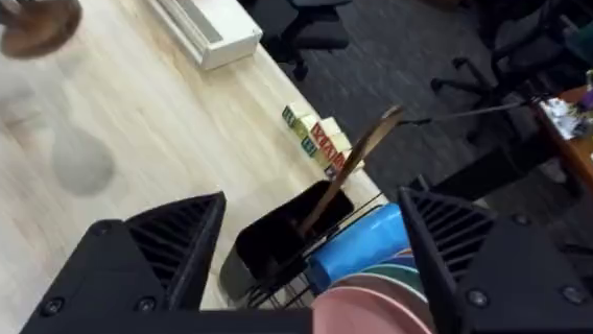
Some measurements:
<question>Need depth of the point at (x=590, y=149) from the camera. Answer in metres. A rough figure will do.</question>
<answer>1.29</answer>
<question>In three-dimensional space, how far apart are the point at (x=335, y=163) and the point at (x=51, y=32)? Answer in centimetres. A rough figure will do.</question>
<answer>40</answer>
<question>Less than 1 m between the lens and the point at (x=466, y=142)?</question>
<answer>No.</answer>
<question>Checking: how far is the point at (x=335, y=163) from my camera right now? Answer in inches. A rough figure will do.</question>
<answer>24</answer>
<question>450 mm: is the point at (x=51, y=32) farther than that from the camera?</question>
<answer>No.</answer>
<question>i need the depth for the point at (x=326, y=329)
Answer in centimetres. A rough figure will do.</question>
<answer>46</answer>
